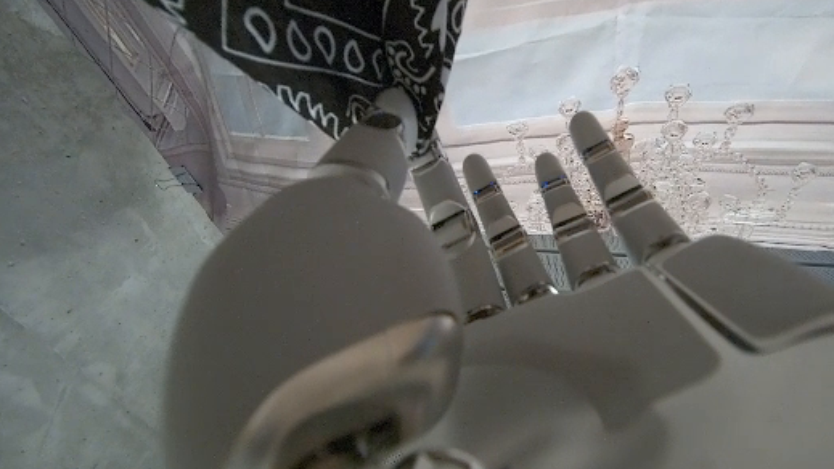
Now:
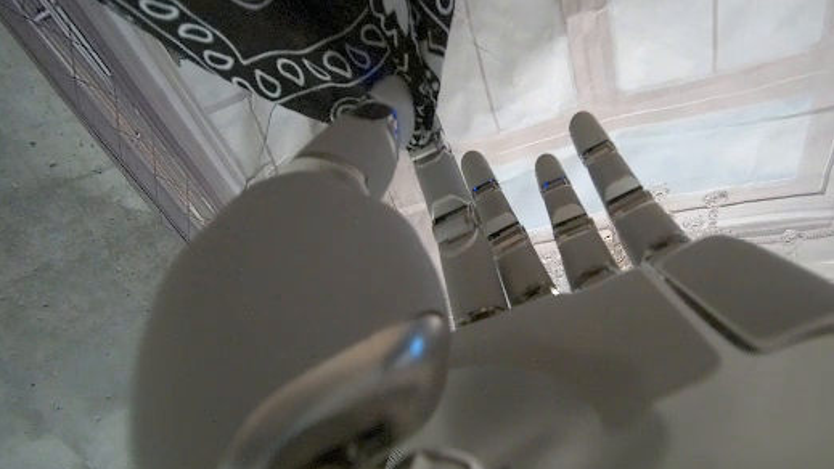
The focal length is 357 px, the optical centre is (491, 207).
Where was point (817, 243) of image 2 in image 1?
[827, 182]
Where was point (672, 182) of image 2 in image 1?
[696, 84]
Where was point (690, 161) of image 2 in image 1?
[726, 59]
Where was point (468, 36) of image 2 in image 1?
out of view
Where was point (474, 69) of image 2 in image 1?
out of view
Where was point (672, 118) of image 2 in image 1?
out of view
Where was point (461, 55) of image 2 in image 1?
out of view
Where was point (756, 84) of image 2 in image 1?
out of view
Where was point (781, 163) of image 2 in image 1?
[828, 78]
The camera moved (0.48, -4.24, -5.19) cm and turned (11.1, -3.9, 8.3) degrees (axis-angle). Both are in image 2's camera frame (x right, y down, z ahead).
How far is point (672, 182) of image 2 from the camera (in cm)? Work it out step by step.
Match in image 1: (696, 84)
Lens distortion: small, but non-square pixels can throw off triangulation
Depth by eye ≈ 37.8 cm
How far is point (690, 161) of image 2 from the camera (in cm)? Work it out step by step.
Match in image 1: (726, 59)
Lens distortion: small, but non-square pixels can throw off triangulation
Depth by eye ≈ 36.0 cm
